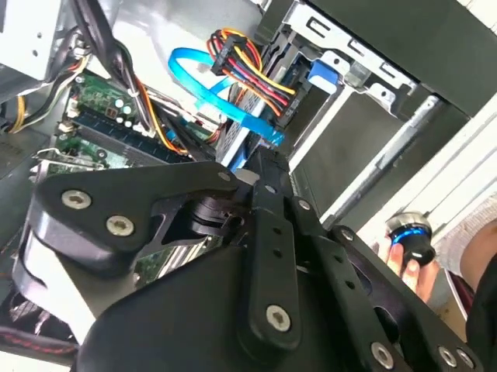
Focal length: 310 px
Measured from the camera, the blue button is 0.17 m away.
